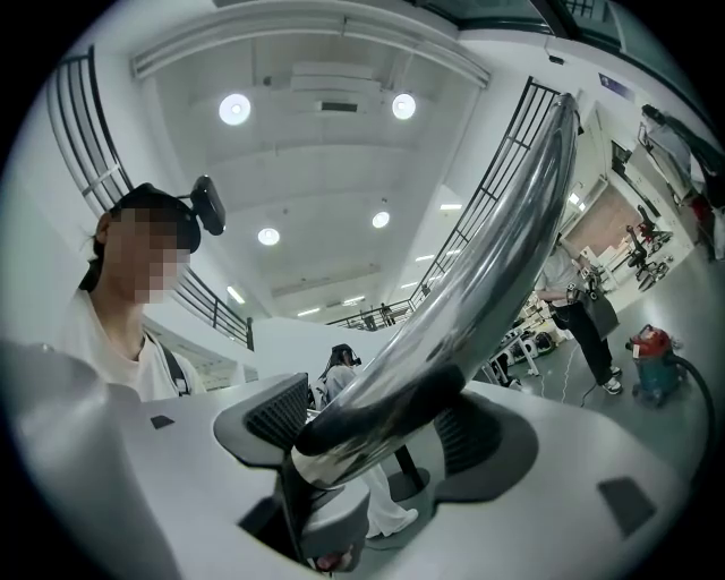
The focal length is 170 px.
additional distance the spot at (453, 252) beyond the spot at (432, 434): 9.2 ft
straight-line distance the spot at (300, 367) to the spot at (453, 252): 18.5 ft
the spot at (300, 367) camera range: 13.7 ft
